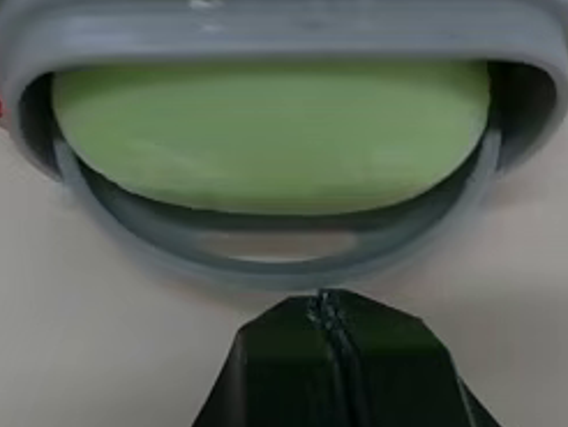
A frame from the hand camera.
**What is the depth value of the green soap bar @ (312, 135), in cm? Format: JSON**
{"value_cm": 9.5}

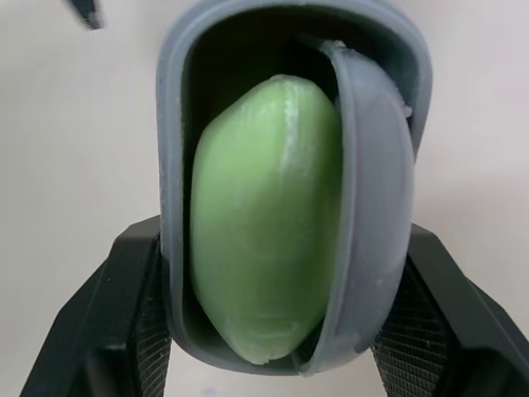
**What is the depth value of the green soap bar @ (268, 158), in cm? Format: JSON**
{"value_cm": 5.4}

